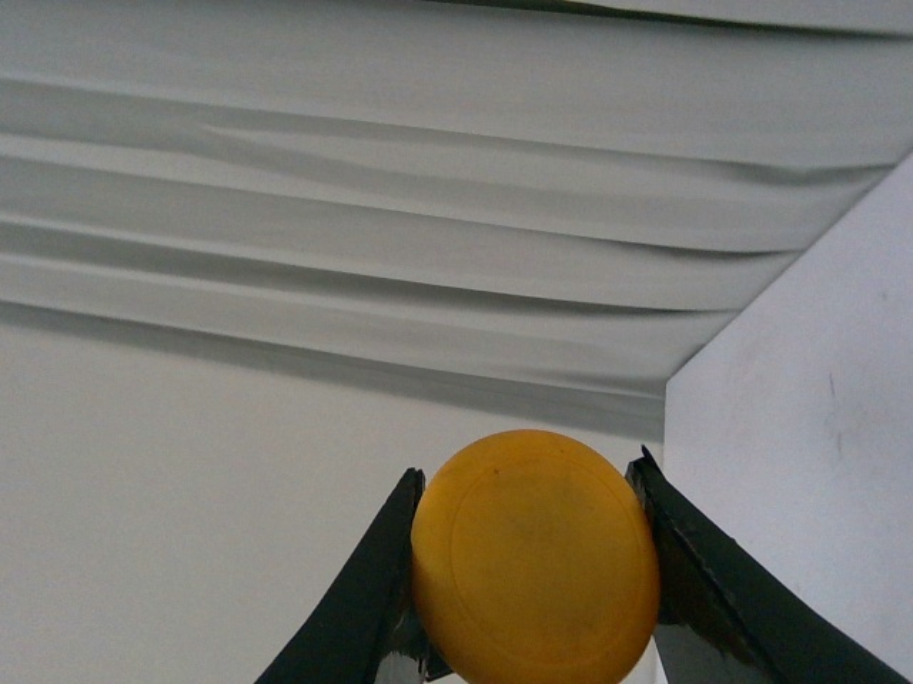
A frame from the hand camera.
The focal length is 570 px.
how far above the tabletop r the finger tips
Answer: around 27.9 centimeters
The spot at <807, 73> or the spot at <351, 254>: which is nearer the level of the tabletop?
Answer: the spot at <807, 73>
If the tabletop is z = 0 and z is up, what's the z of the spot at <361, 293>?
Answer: around 42.4 centimeters
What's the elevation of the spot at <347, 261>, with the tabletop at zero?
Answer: around 42.9 centimeters
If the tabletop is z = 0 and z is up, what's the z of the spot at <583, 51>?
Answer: around 24.8 centimeters
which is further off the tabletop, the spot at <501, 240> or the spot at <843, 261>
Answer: the spot at <501, 240>
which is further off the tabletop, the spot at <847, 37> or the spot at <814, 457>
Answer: the spot at <847, 37>
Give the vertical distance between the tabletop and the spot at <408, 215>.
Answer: around 36.1 centimeters
